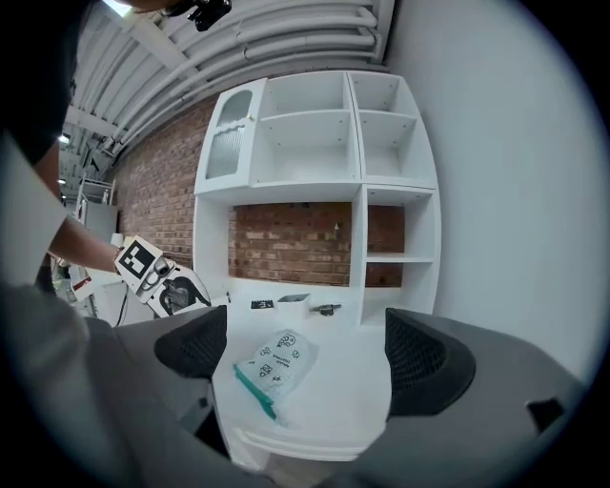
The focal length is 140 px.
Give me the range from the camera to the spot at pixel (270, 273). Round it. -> 83 cm.
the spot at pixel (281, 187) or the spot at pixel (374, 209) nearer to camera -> The spot at pixel (281, 187).
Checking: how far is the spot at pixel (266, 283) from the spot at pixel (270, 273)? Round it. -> 10 cm.
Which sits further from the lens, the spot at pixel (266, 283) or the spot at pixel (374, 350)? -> The spot at pixel (266, 283).
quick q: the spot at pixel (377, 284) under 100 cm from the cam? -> Yes.
